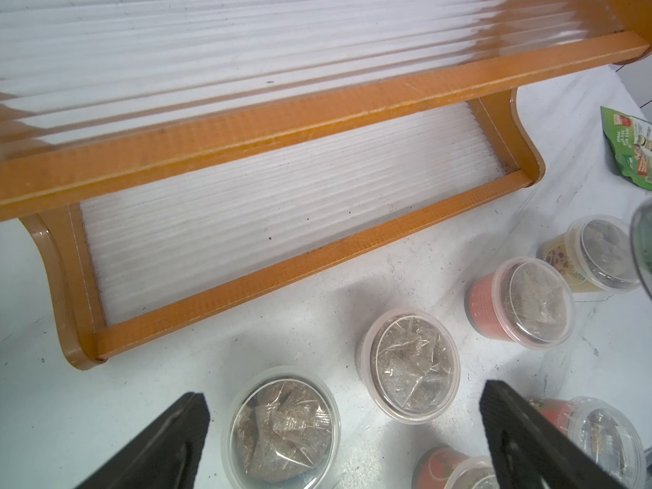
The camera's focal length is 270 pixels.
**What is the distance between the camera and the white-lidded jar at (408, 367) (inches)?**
The camera sees the white-lidded jar at (408, 367) at a depth of 8.3 in.

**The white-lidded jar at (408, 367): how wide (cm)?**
The real-world width of the white-lidded jar at (408, 367) is close to 7.9 cm.

